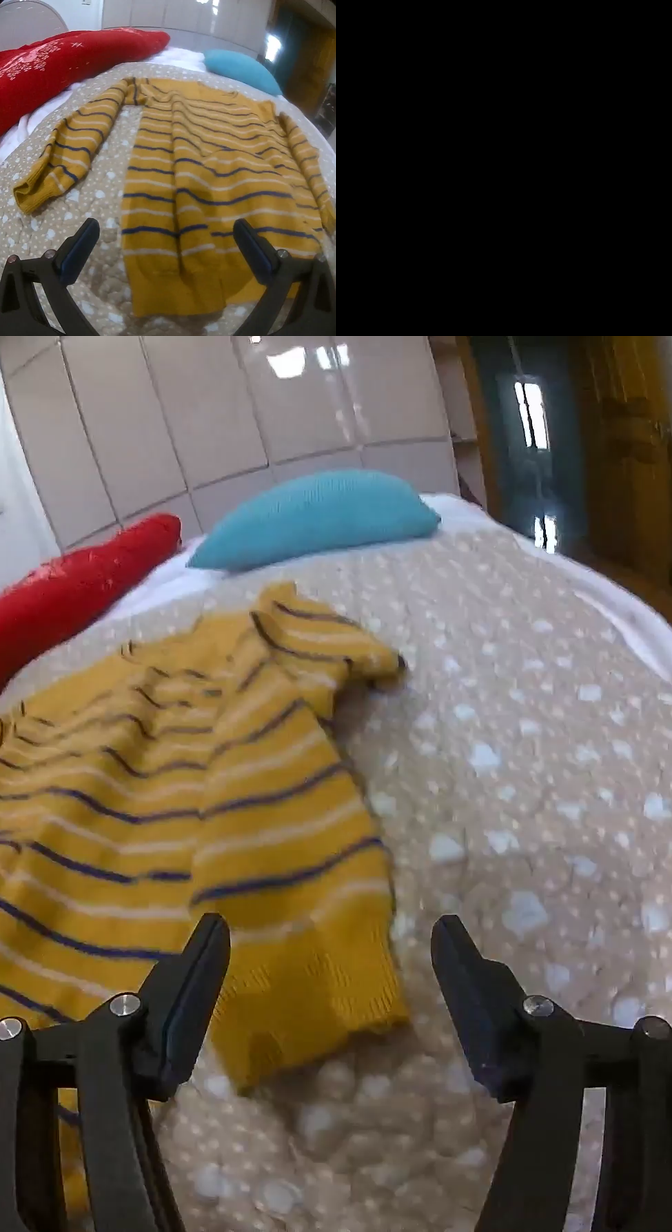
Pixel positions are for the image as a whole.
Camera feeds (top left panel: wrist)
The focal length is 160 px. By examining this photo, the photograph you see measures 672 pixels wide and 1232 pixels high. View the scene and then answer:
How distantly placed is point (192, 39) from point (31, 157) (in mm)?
2140

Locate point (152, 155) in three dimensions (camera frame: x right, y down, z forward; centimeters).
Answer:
(-2.1, -1.7, 21.3)

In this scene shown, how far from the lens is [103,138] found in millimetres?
230

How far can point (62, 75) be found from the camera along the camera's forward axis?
303 mm

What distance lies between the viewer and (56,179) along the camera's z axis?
0.494 feet

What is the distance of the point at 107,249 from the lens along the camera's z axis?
13.0 centimetres

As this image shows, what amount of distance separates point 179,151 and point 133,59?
2.008 ft

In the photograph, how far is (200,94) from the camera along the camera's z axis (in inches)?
14.89

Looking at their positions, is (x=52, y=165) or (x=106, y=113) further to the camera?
(x=106, y=113)

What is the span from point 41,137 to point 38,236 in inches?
7.42

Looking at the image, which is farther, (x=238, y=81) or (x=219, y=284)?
(x=238, y=81)

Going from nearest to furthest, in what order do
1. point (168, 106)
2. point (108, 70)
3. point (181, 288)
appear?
point (181, 288) < point (168, 106) < point (108, 70)

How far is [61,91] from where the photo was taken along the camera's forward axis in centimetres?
33.9

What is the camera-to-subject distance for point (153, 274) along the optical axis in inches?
4.46

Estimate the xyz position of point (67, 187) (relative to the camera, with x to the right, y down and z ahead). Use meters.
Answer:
(-0.118, 0.022, 0.159)

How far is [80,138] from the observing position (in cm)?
20.9

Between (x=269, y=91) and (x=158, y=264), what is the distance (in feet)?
2.80
